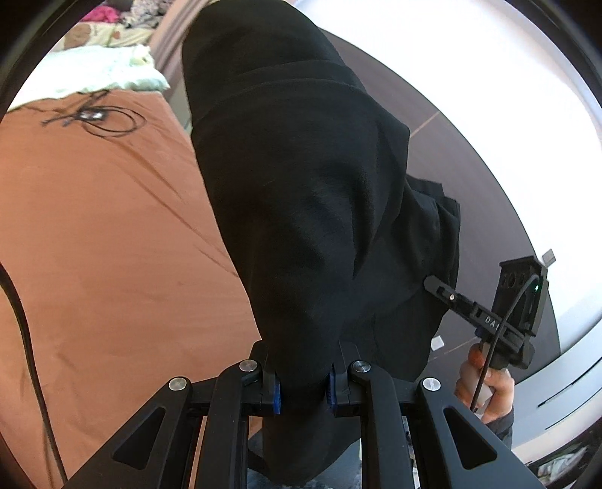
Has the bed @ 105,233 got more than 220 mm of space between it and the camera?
yes

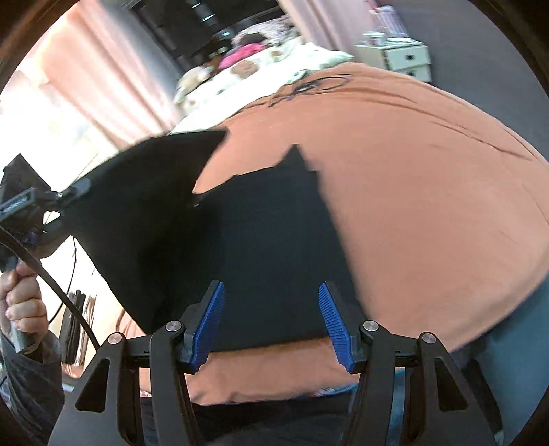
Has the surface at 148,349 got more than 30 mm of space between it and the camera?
yes

